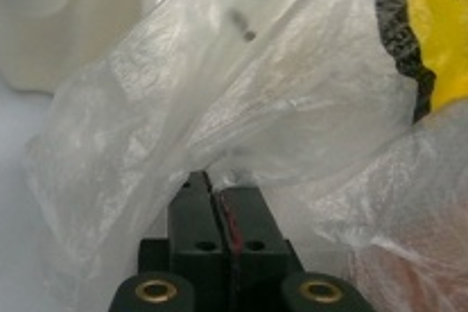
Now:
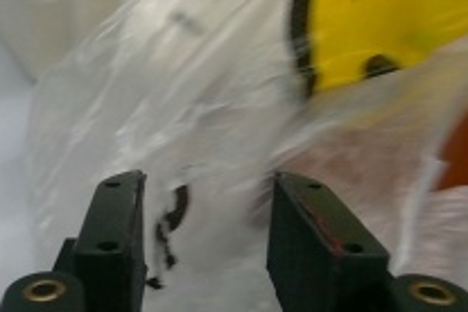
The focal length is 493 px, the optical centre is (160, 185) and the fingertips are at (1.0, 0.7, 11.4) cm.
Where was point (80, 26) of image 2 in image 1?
[84, 33]
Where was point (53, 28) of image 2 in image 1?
[48, 33]
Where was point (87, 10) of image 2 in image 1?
[94, 16]
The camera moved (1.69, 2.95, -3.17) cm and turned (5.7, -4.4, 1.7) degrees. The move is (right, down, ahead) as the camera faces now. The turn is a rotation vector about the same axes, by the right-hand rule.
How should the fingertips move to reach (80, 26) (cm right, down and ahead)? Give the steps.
Match in image 1: (84, 33)
Lens distortion: small
Without the rotation = (84, 33) rotated by (-5.7, 4.4, -1.7) degrees = (120, 88)
Parallax in y = 88 - 26 = 62 px
Pixels from centre = 88 - 185 = -97 px
Depth = (focal length · move down - pixels from centre · move ahead) / parallax = (493 · 2.95 - (-97) · (-3.17)) / 62 = (1454.35 - 307.49) / 62 = 1146.86 / 62 = 18.5 cm
Right of the camera = (x - centre x) · depth / focal length = (80 - 160) · 18.5 / 493 = -3.0 cm
Down from the camera = (y - centre y) · depth / focal length = (26 - 185) · 18.5 / 493 = -6.0 cm
Offset = (right, down, depth) - fingertips = (-3.0, -6.0, 18.5) - (1.0, 0.7, 11.4) = (-4.0, -6.7, 7.1) cm
Is that point where the fingertips would close? no
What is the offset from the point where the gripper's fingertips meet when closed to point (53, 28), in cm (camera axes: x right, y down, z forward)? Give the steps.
Match in image 1: (48, 33)
Lens distortion: small
Without the rotation = (48, 33) rotated by (-5.7, 4.4, -1.7) degrees = (86, 90)
Parallax in y = 90 - 28 = 62 px
Pixels from centre = 90 - 185 = -95 px
Depth = (focal length · move down - pixels from centre · move ahead) / parallax = (493 · 2.95 - (-95) · (-3.17)) / 62 = (1454.35 - 301.15) / 62 = 1153.2 / 62 = 18.6 cm
Right of the camera = (x - centre x) · depth / focal length = (53 - 160) · 18.6 / 493 = -4.0 cm
Down from the camera = (y - centre y) · depth / focal length = (28 - 185) · 18.6 / 493 = -5.9 cm
Offset = (right, down, depth) - fingertips = (-4.0, -5.9, 18.6) - (1.0, 0.7, 11.4) = (-5.0, -6.6, 7.2) cm
Is that point where the fingertips would close? no
